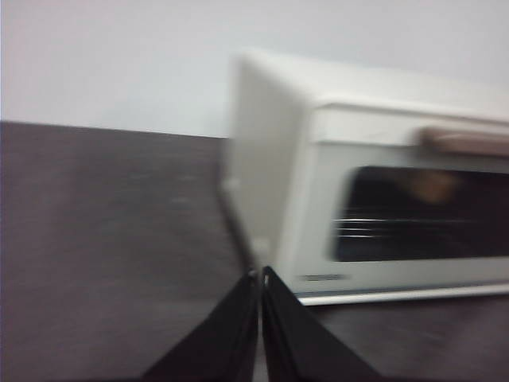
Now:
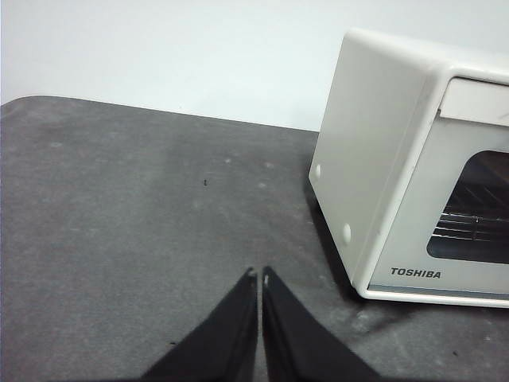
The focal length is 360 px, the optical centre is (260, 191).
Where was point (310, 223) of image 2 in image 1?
[229, 235]
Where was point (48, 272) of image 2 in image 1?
out of view
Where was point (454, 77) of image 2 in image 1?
[329, 104]
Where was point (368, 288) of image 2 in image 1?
hidden
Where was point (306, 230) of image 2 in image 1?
[224, 243]
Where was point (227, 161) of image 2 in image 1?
[140, 177]
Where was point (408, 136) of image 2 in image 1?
[297, 158]
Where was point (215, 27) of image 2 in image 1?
[115, 36]
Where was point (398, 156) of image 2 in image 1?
[291, 176]
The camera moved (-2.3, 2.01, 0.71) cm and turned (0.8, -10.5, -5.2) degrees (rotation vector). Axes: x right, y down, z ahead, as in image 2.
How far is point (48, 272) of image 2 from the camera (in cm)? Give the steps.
In image 1: out of view, so can't triangulate
Estimated depth ≈ 28.8 cm
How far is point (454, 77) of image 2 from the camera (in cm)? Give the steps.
In image 1: (329, 104)
Lens distortion: small
Corrected for the turn = (329, 104) rotated by (-0.8, 10.5, 5.2) degrees = (408, 115)
Disparity in x = 408 - 454 = -46 px
Pixels from centre = 408 - 260 = 148 px
Depth = (focal length × move right - pixels from centre × move ahead) / disparity = (360 × (-2.3) - 148 × 0.71) / (-46) = (-828 - 105.08) / (-46) = -933.08 / (-46) = 20.3 cm
